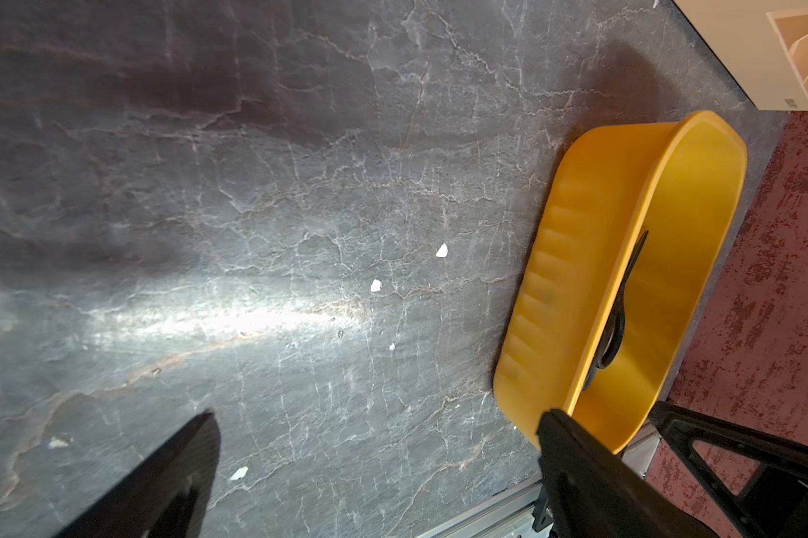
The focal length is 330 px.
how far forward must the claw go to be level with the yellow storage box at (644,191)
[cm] Approximately 11 centimetres.
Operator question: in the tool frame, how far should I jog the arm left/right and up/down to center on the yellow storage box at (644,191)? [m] You'd move 0.14 metres right and 0.03 metres up.
